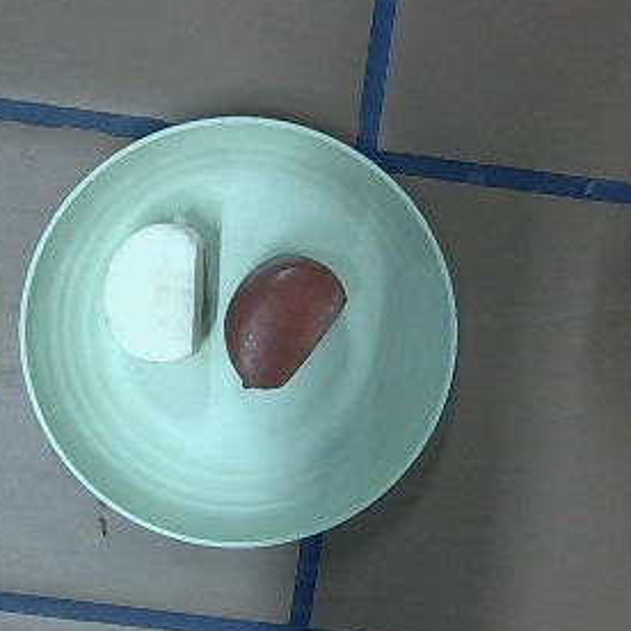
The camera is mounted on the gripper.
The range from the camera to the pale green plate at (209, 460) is 514 mm.
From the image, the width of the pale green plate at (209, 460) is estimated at 199 mm.
